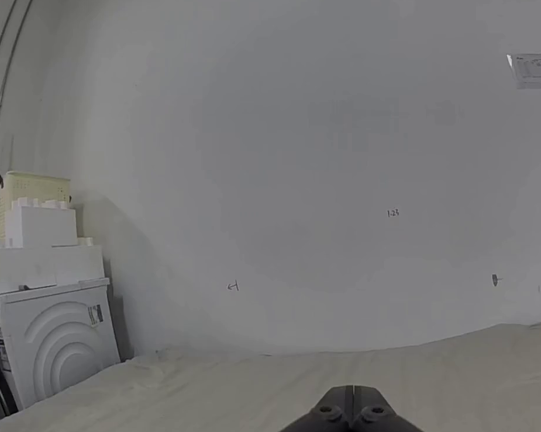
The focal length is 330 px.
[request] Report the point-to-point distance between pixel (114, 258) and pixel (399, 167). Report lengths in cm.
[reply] 136 cm
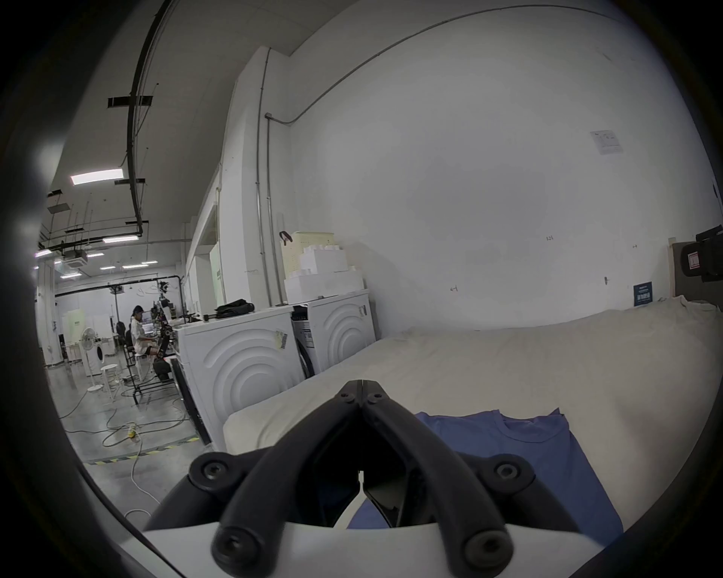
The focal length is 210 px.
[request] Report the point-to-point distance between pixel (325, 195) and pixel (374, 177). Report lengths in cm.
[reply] 58 cm
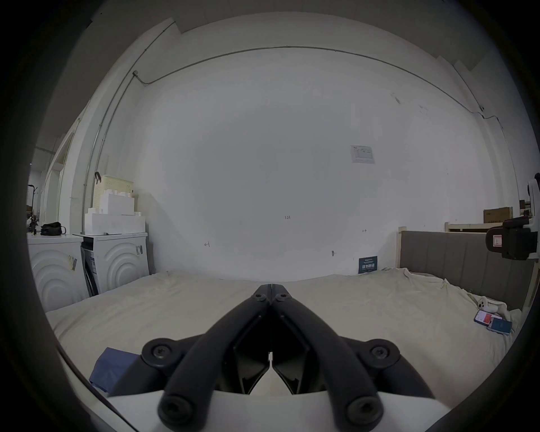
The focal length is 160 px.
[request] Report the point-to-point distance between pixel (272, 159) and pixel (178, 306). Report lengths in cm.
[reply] 117 cm
